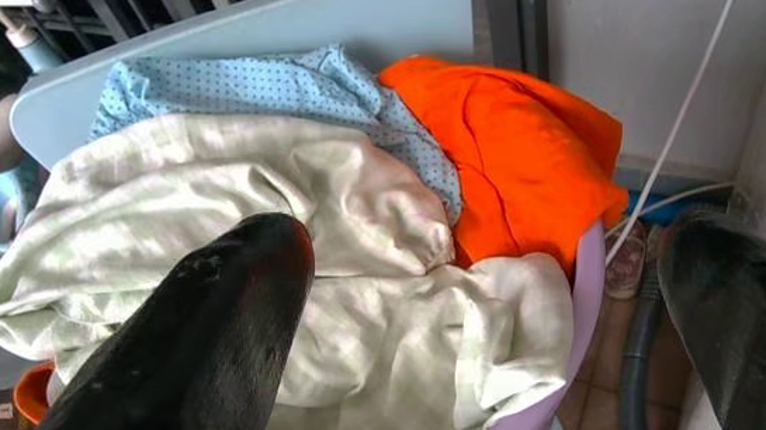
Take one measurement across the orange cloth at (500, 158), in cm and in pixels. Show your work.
Physical size ≈ 12.9 cm
Edge pixels: (490, 256), (510, 72)
Size in pixels = √((510 - 490)² + (256 - 72)²) = 185 px
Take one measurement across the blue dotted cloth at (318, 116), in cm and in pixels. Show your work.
Physical size ≈ 23.0 cm
Edge pixels: (112, 69), (438, 144)
Size in pixels = √((438 - 112)² + (144 - 69)²) = 335 px
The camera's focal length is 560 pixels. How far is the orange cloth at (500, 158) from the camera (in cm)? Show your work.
Depth = focal length × physical size / size in pixels = 560 × 12.9 / 185 = 39.0 cm
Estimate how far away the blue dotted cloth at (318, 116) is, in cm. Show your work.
Depth = focal length × physical size / size in pixels = 560 × 23.0 / 335 = 38.4 cm
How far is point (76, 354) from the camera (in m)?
0.288
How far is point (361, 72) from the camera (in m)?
0.412
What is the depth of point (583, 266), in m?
0.295
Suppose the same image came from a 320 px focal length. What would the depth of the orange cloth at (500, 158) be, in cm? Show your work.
Depth = focal length × physical size / size in pixels = 320 × 12.9 / 185 = 22.3 cm
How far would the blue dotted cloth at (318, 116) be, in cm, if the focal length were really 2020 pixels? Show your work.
Depth = focal length × physical size / size in pixels = 2020 × 23.0 / 335 = 138.7 cm
